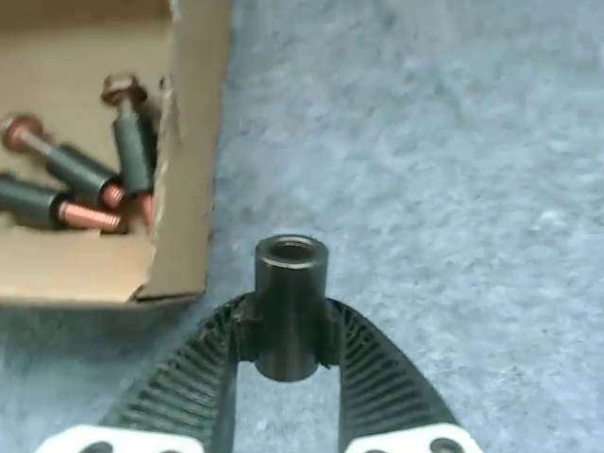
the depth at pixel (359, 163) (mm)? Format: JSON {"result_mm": 187}
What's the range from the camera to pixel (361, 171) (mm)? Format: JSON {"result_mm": 186}
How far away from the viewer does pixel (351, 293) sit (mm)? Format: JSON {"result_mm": 181}
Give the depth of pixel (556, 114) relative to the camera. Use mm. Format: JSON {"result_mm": 170}
